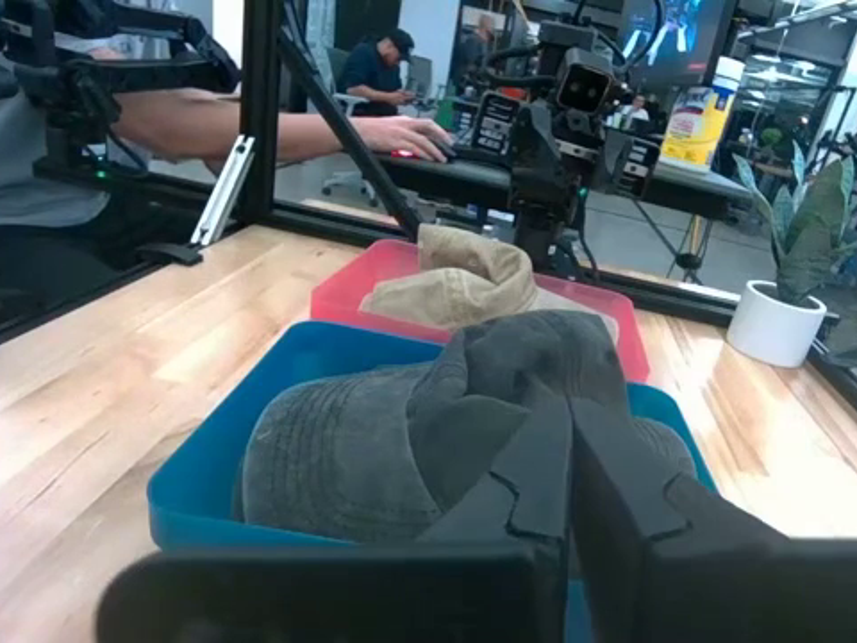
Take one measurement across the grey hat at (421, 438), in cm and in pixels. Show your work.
Physical size ≈ 18.4 cm
Edge pixels: (241, 501), (619, 371)
Size in pixels = sqrt((619 - 241)^2 + (501 - 371)^2) = 400 px
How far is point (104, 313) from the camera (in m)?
0.466
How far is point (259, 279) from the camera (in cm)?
58.7
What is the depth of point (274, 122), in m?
0.705
